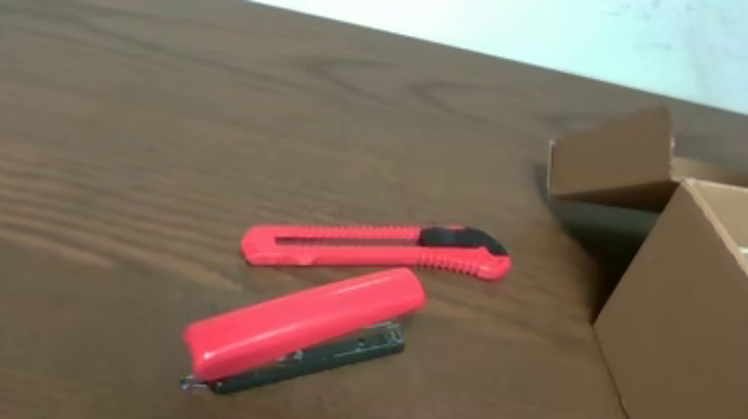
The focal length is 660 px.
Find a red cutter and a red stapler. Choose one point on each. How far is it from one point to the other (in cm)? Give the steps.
Red cutter: pixel (371, 243), depth ≈ 36.0 cm
Red stapler: pixel (305, 318), depth ≈ 27.0 cm
Offset in the image plane ≈ 4.1 cm
Depth offset = 36.0 - 27.0 = 9.0 cm
Distance = √(offset in the image plane² + depth offset²) = √(4.1² + 9.0²) = 9.9 cm
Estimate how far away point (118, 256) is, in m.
0.320
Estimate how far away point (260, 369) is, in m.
0.276
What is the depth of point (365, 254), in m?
0.348
